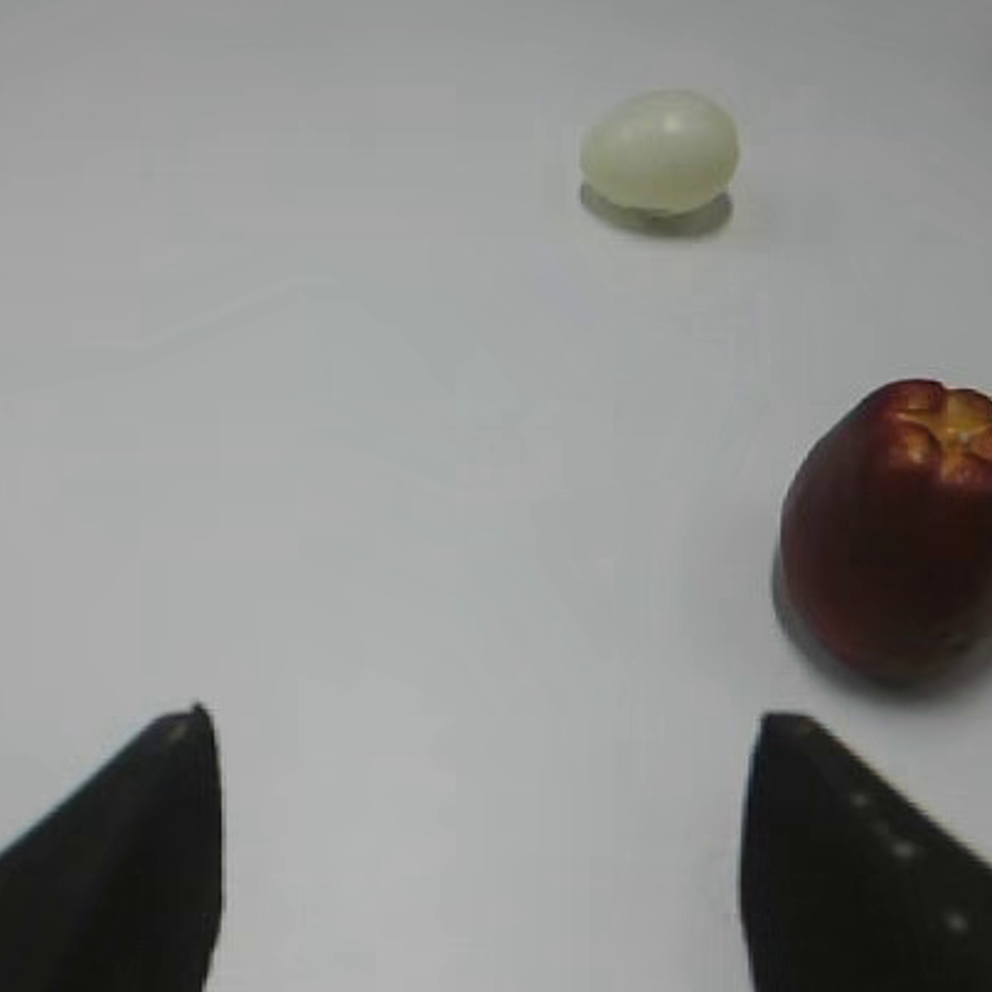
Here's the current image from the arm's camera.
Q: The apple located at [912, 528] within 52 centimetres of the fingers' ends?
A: yep
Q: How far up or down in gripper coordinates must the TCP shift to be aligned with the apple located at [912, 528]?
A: down: 5.1 centimetres
